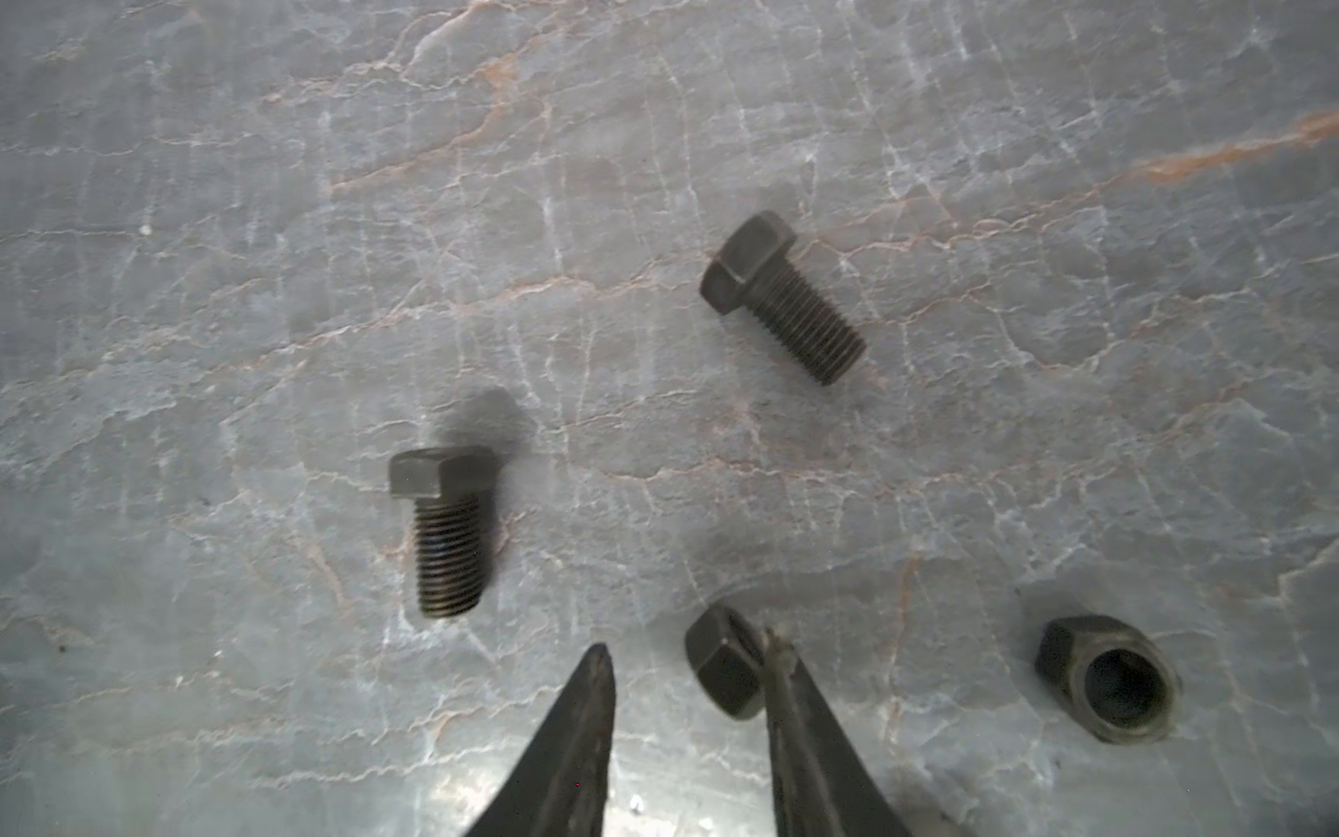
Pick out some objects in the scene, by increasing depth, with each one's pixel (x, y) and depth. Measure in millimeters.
black hex nut: [724, 651]; 103 mm
black hex nut: [1111, 679]; 104 mm
black hex bolt: [752, 270]; 108 mm
black hex bolt: [447, 487]; 116 mm

